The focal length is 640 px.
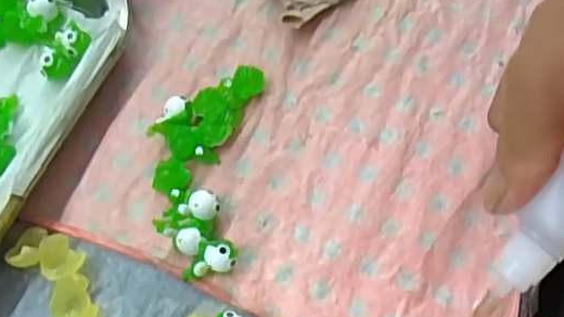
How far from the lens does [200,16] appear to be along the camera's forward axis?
0.363 metres

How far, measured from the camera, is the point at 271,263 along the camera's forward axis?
0.306m

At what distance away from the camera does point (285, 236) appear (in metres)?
0.311

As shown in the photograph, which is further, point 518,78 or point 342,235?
point 342,235

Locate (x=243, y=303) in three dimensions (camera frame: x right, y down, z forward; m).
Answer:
(-0.017, 0.067, 0.298)

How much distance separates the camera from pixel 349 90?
0.337 meters

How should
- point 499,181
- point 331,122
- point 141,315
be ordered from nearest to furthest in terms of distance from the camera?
point 499,181
point 141,315
point 331,122

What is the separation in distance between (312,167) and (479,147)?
0.085 meters

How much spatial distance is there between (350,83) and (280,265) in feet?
0.341

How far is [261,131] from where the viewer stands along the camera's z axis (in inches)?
13.10

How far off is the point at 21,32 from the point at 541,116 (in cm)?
27.6

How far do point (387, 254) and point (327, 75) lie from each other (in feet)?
0.331

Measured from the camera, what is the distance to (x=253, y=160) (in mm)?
328

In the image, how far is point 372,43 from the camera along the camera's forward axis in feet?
1.141

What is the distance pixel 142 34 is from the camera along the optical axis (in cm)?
35.9

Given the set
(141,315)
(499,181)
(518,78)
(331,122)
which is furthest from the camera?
(331,122)

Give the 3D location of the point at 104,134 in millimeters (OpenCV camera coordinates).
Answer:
(-90, -13, 338)

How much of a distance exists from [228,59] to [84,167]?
0.305ft

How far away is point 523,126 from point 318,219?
145 millimetres

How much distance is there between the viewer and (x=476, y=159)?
1.034ft

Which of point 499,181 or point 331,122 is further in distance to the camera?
point 331,122

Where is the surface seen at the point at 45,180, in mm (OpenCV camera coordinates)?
(-115, 11, 325)

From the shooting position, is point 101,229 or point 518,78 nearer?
point 518,78
